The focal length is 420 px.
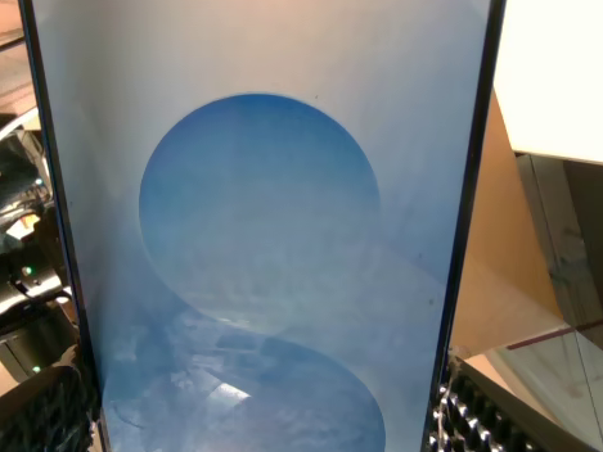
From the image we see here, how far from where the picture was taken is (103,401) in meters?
0.089

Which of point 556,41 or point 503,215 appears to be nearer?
point 556,41

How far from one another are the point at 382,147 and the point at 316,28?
23 mm

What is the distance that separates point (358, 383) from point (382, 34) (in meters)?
0.068

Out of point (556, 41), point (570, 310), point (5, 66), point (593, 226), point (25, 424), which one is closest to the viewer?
point (25, 424)

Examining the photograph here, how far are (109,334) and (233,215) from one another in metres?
0.038

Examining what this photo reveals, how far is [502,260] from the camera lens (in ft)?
3.003

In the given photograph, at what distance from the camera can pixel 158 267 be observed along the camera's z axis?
0.261 ft

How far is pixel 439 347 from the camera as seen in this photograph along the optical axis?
3.48 inches

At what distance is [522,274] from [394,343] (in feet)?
3.121

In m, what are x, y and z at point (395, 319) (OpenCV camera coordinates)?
(0.019, 0.019, 0.086)

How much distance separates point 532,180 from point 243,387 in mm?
936

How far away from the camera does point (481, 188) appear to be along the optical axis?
885 mm

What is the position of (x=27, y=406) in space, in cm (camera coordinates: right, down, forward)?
(-4.5, 2.9, 6.4)

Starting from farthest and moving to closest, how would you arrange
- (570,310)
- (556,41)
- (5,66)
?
(570,310) → (556,41) → (5,66)

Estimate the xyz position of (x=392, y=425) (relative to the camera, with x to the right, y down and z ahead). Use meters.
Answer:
(0.020, 0.045, 0.094)

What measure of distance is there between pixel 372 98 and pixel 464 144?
1.8cm

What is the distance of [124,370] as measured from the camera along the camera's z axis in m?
0.087

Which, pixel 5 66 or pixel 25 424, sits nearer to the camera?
pixel 25 424

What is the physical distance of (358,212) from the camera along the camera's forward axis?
0.079m

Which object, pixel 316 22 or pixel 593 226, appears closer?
pixel 316 22

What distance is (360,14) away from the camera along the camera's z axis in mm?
68

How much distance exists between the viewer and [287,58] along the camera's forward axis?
0.069m
